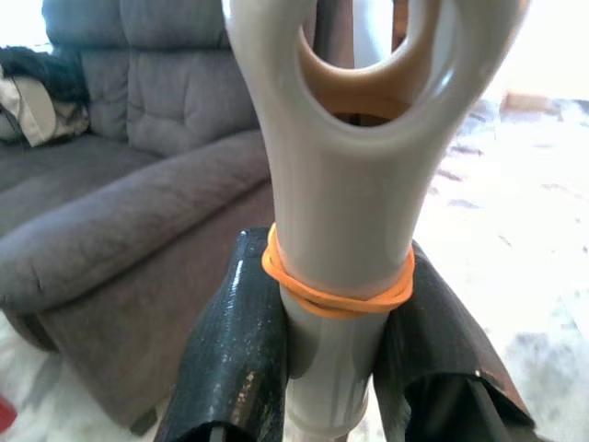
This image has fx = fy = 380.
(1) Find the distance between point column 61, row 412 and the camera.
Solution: Somewhere near 92 cm.
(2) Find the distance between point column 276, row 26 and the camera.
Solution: Somewhere near 6 cm.
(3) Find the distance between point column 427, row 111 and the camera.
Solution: Somewhere near 7 cm.
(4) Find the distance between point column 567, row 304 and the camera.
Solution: Somewhere near 104 cm.
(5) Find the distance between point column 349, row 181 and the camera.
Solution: Somewhere near 7 cm.
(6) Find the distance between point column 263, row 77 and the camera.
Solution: Somewhere near 7 cm.
